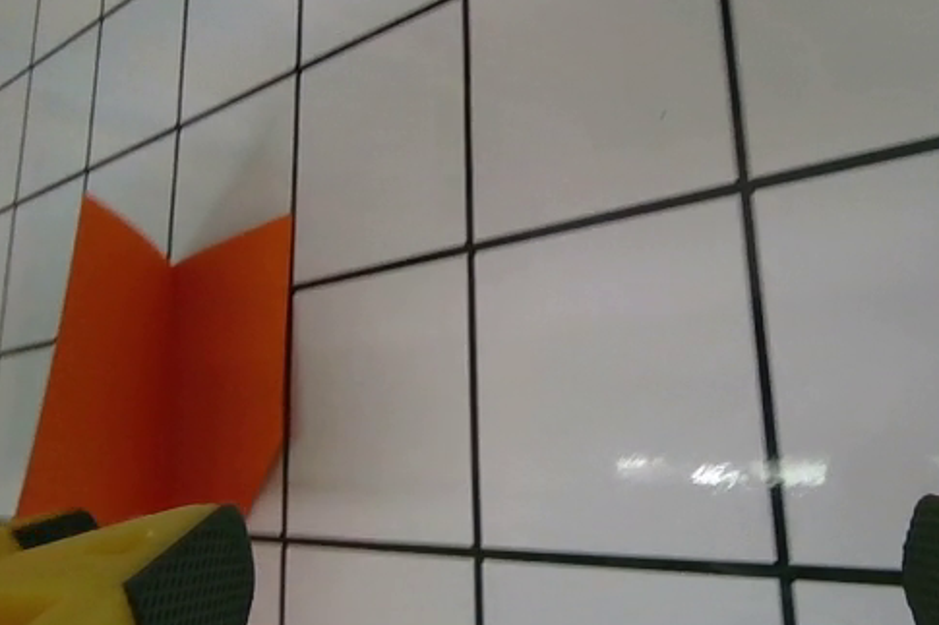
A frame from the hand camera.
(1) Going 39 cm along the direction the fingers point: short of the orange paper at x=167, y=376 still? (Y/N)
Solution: N
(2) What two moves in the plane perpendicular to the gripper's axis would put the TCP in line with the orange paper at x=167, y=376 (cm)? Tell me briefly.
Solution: Move 18.6 cm left and 13.4 cm down.
